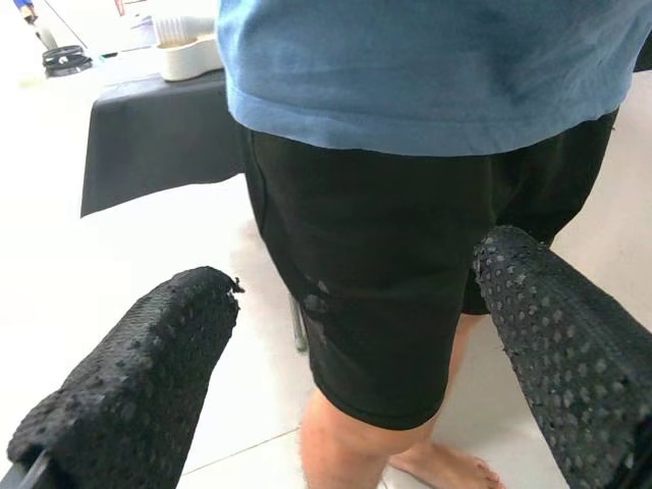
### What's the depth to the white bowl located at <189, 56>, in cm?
Estimated at 45.1 cm.

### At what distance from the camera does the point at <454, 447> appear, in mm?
Approximately 782 mm.

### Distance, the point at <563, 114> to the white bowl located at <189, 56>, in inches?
Somewhere around 15.0 in.

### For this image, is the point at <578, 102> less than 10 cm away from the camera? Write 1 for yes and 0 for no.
0

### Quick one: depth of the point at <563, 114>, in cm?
24.0 cm.

